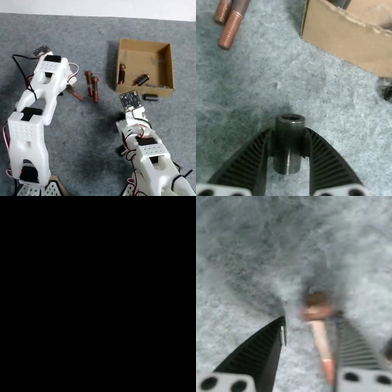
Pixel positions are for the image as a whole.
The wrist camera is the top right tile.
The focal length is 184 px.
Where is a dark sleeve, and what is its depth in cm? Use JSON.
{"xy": [289, 145], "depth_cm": 11.1}
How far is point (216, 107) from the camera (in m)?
0.132
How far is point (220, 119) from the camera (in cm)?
13.0
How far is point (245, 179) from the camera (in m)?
0.082
